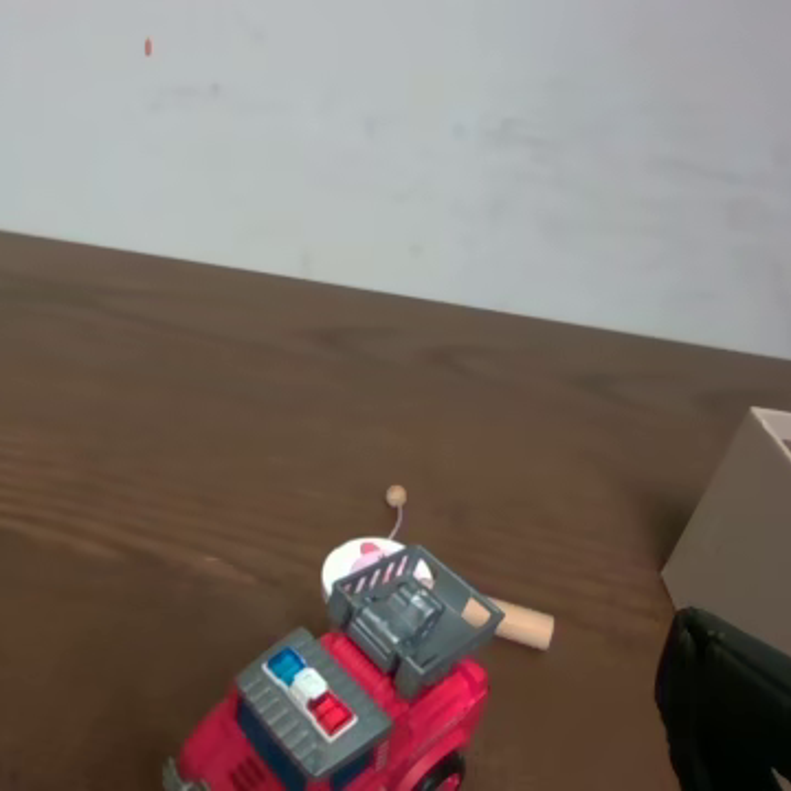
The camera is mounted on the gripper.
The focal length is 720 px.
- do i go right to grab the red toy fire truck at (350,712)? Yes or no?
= yes
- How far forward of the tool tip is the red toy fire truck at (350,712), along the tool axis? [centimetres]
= 6.7
